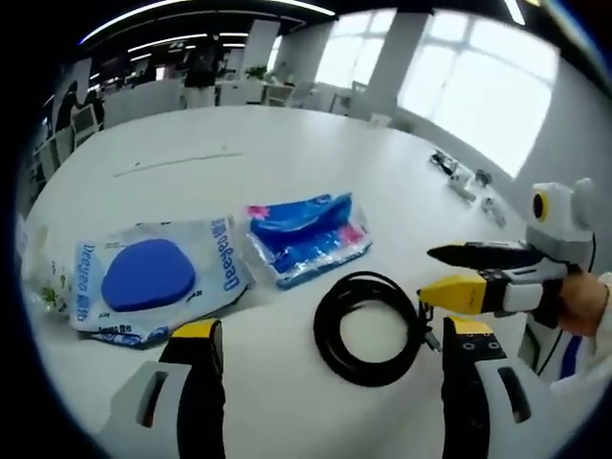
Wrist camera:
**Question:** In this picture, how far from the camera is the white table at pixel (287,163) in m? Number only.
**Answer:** 0.370

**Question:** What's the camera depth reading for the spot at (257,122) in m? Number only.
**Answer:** 0.540

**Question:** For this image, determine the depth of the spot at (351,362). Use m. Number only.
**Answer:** 0.136

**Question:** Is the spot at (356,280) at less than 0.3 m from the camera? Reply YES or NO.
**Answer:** YES

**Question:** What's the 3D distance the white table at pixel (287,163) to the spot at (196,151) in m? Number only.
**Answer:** 0.198

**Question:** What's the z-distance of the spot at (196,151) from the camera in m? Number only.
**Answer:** 0.328

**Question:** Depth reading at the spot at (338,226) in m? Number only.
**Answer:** 0.252

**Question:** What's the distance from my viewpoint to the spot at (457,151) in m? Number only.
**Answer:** 1.710

